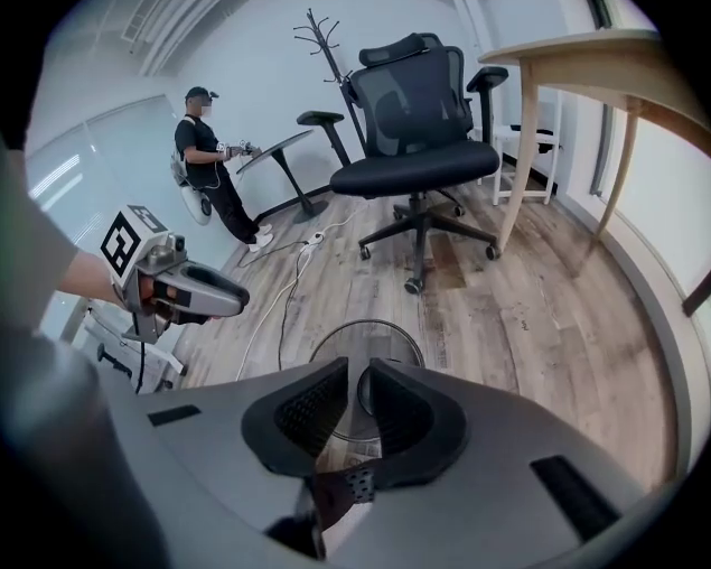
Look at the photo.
Operator: So how much further back is the spot at (319, 132) than the spot at (293, 291), then? In millimeters, please.
Robot: 486 millimeters
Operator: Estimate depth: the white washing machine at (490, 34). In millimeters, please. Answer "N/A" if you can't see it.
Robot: N/A
Operator: Is there a black office chair in this image? Return a boolean.
Robot: True
